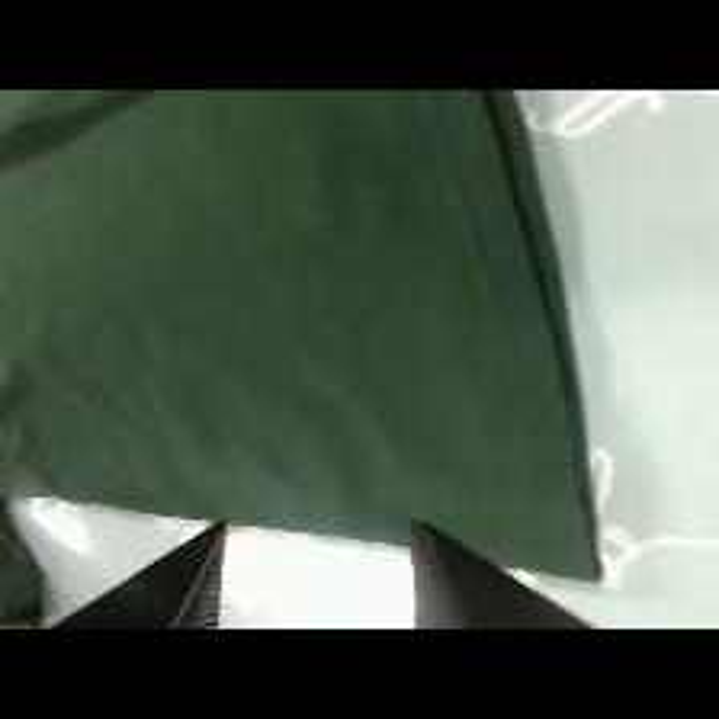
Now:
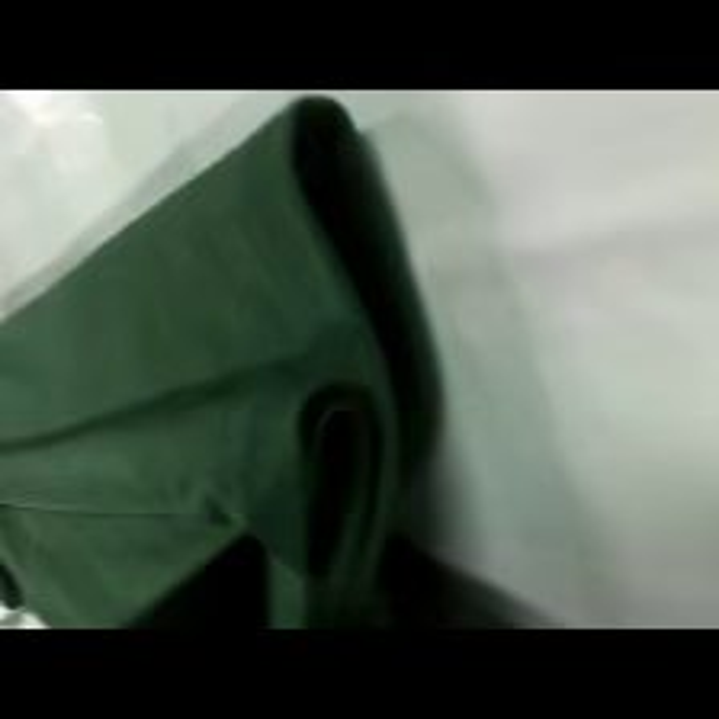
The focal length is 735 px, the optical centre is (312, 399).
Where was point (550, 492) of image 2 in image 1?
out of view
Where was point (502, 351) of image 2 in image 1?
out of view
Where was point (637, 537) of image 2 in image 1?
out of view
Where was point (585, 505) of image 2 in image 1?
out of view
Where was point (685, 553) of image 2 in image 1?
out of view
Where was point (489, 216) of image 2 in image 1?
out of view
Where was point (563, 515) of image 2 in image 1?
out of view
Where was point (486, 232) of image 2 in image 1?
out of view
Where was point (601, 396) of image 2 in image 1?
out of view
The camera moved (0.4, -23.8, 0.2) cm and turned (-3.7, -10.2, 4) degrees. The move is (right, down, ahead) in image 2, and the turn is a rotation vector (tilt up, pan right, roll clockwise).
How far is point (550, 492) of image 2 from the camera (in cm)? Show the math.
Match in image 1: out of view, so can't triangulate
Estimated depth ≈ 13.1 cm
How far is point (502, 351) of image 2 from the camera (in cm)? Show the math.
Match in image 1: out of view, so can't triangulate
Estimated depth ≈ 12.7 cm
